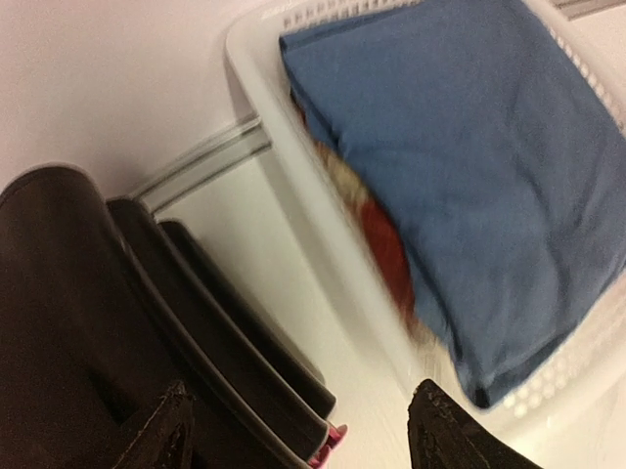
**Is the basket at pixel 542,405 inside 280 mm of the manipulator's finger tips?
A: No
B: Yes**
B

**Need the left-right offset of the cloth at pixel 487,149 wrt the fingertips.
A: right 125 mm
B: left 125 mm**
A

**Which vertical way does the arm shift, in its camera's picture, to aim straight at the cloth at pixel 487,149?
A: down
B: up**
B

**Range to the cloth at pixel 487,149?
A: 200 mm
B: 128 mm**
A

